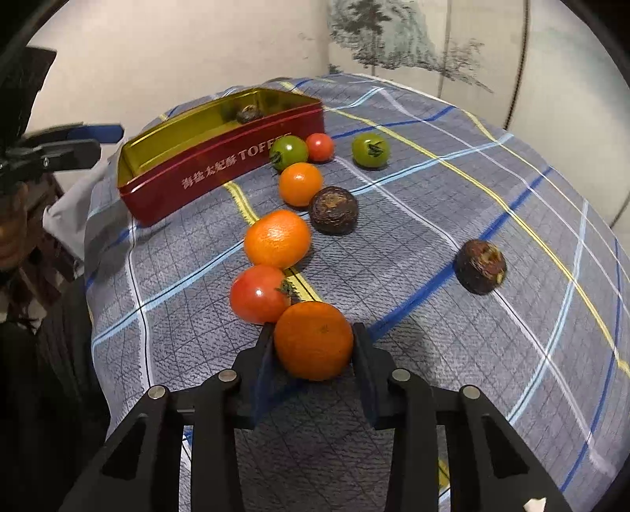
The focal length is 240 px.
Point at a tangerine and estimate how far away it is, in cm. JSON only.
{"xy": [314, 336], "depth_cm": 9.6}
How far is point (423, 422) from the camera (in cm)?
5.2
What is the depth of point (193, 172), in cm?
18.7
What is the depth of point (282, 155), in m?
0.198
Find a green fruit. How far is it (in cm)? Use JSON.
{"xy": [289, 150], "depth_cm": 19.7}
